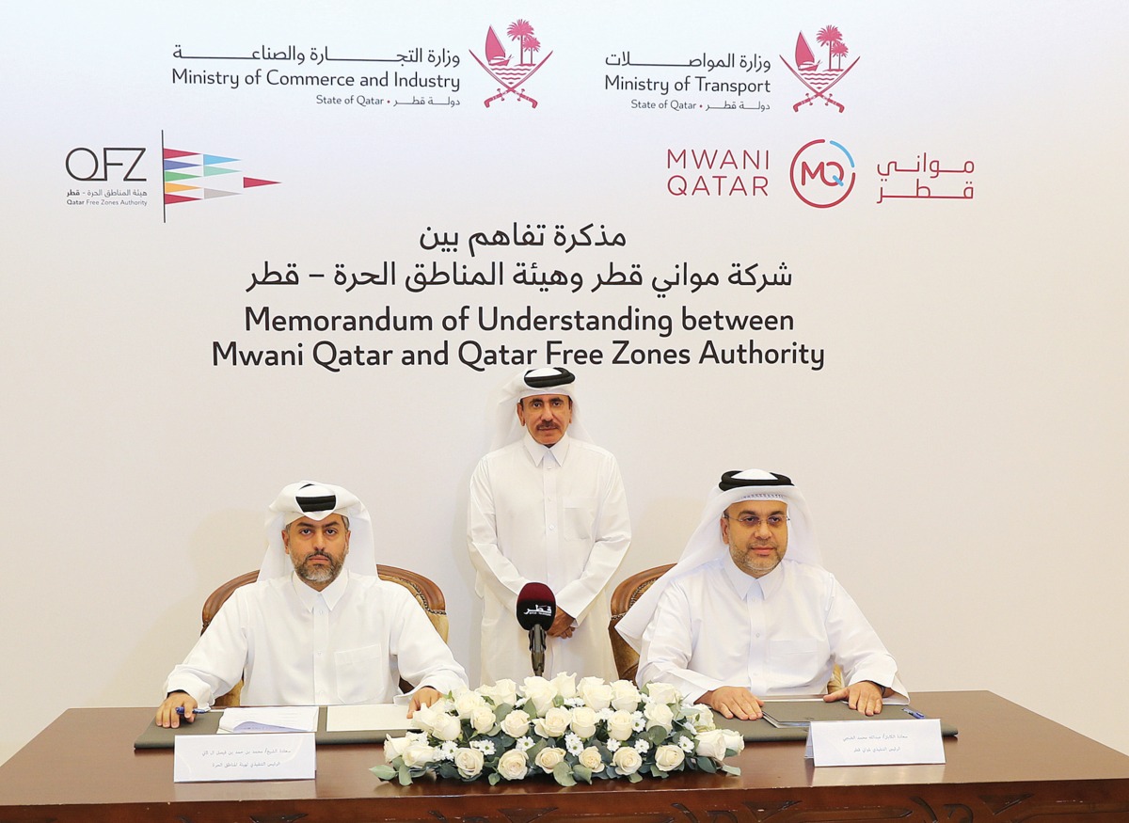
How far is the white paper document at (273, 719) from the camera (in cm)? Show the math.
Edges: (219, 720), (318, 720)
True size ≈ 23.2 cm
Size in the image = 318 − 219 = 99 px
Focal length ≈ 1170 px
Distance from the camera = focal length × true size ÷ size in the image = 1170 × 23.2 ÷ 99 = 274.2 cm
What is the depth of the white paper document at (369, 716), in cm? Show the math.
Edges: (325, 724), (411, 721)
True size ≈ 21.2 cm
Size in the image = √((411 − 325)² + (724 − 721)²) = 86 px
Distance from the camera = focal length × true size ÷ size in the image = 1170 × 21.2 ÷ 86 = 288.4 cm
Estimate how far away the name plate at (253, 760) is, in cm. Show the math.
Edges: (173, 759), (316, 756)
True size ≈ 29.8 cm
Size in the image = √((316 − 173)² + (759 − 756)²) = 143 px
Distance from the camera = focal length × true size ÷ size in the image = 1170 × 29.8 ÷ 143 = 243.8 cm
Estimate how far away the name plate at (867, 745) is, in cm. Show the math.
Edges: (806, 743), (942, 740)
True size ≈ 29.6 cm
Size in the image = √((942 − 806)² + (743 − 740)²) = 136 px
Distance from the camera = focal length × true size ÷ size in the image = 1170 × 29.6 ÷ 136 = 254.6 cm
